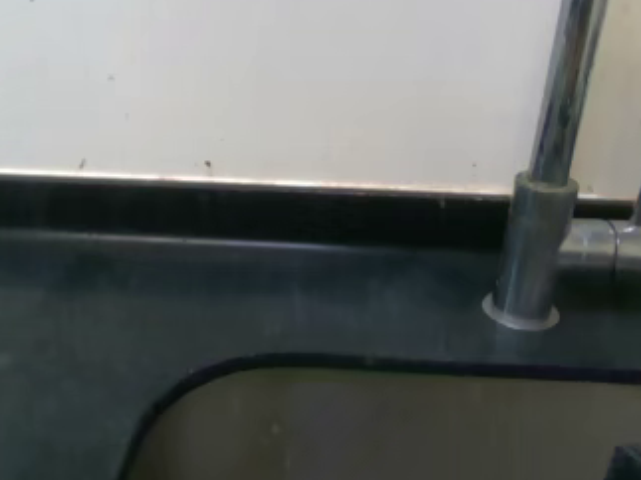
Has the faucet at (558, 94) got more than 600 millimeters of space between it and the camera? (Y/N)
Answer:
N
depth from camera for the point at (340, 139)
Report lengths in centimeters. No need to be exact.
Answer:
Depth: 50 centimeters.
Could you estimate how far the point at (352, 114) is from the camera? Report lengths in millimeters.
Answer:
Estimated at 489 millimeters.
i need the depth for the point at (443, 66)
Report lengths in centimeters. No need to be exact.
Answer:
I'd estimate 47 centimeters.
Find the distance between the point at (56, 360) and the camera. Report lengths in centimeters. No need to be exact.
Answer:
I'd estimate 38 centimeters.
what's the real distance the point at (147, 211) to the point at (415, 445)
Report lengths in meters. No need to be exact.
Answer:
approx 0.27 meters
